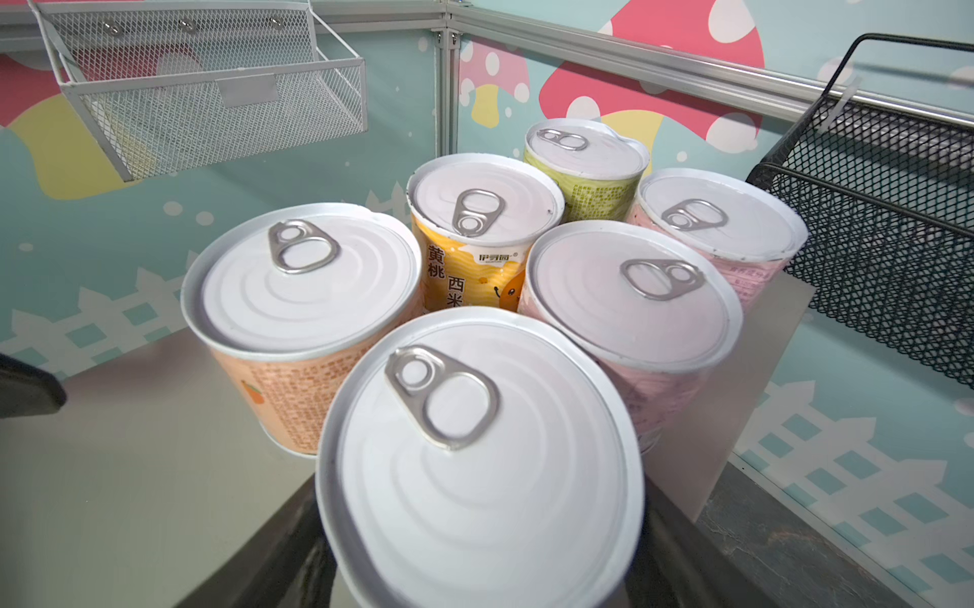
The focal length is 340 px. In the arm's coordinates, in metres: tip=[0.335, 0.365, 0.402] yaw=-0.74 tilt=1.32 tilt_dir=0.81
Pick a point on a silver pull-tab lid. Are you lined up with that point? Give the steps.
Silver pull-tab lid: at (414, 391)
Spot straight below the gripper: (474, 484)
Offset right in the picture ≈ -0.018 m
Offset up in the picture ≈ 0.014 m
Picture right, in the arm's axes = (cos(yaw), sin(yaw)) = (cos(-0.74), sin(-0.74)) = (0.738, -0.674)
Picture up, in the arm's axes = (-sin(yaw), cos(yaw)) = (0.674, 0.738)
Move = offset right × picture right + offset up × picture up = -0.018 × (0.738, -0.674) + 0.014 × (0.674, 0.738) = (-0.004, 0.022) m
Goal = tip + move = (0.335, 0.365) + (-0.004, 0.022) = (0.331, 0.387) m
Length of the move = √((-0.004)² + 0.022²) = 0.022 m
Lined up (within 0.02 m)? 0.022 ≥ 0.02, so no
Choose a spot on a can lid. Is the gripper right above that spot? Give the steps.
Can lid: at (708, 207)
Spot straight below the gripper: (474, 484)
Offset right in the picture ≈ 0.113 m
Offset up in the picture ≈ 0.112 m
Picture right, in the arm's axes = (cos(yaw), sin(yaw)) = (cos(-0.74), sin(-0.74)) = (0.738, -0.674)
Picture up, in the arm's axes = (-sin(yaw), cos(yaw)) = (0.674, 0.738)
Move = offset right × picture right + offset up × picture up = 0.113 × (0.738, -0.674) + 0.112 × (0.674, 0.738) = (0.159, 0.006) m
Goal = tip + move = (0.335, 0.365) + (0.159, 0.006) = (0.494, 0.371) m
Length of the move = √(0.159² + 0.006²) = 0.159 m
Lined up (within 0.02 m)? 0.159 ≥ 0.02, so no
